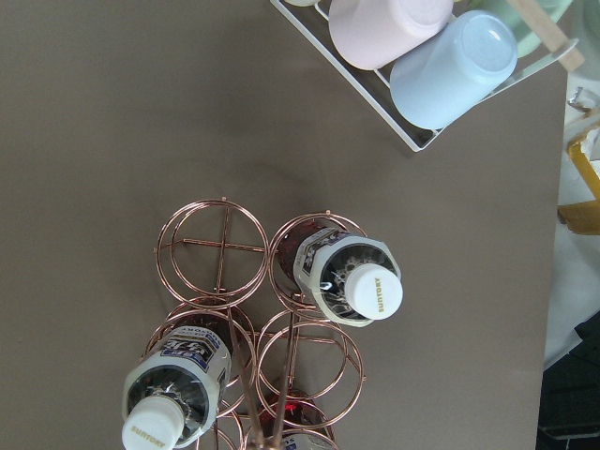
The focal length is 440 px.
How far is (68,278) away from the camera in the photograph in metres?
0.43

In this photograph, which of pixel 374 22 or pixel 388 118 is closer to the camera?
pixel 374 22

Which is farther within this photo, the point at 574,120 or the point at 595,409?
the point at 574,120

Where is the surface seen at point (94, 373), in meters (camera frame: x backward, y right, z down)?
(-0.433, -0.205, 0.145)

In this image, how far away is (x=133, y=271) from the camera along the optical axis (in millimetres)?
436

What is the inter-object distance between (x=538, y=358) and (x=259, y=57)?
449 millimetres

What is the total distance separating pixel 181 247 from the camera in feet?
1.45

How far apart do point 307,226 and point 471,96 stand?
17.3 centimetres

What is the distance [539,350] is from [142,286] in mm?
436

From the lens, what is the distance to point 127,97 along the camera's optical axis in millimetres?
433

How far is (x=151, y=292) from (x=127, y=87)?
0.20 m

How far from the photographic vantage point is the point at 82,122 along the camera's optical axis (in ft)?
1.40

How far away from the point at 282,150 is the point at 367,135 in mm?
92

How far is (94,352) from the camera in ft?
1.42

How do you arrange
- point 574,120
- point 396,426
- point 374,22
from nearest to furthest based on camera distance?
point 374,22, point 396,426, point 574,120

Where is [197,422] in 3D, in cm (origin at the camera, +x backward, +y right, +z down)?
(-26.3, -6.2, 11.8)

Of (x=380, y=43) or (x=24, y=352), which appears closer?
(x=380, y=43)

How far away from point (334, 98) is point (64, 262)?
1.043ft

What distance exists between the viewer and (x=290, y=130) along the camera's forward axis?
45.3cm

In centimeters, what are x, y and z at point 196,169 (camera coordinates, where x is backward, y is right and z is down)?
(-44.2, -10.5, -5.9)

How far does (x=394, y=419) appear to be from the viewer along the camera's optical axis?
1.543 ft

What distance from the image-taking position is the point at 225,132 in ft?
1.46

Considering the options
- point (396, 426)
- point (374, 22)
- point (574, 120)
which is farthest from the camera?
point (574, 120)
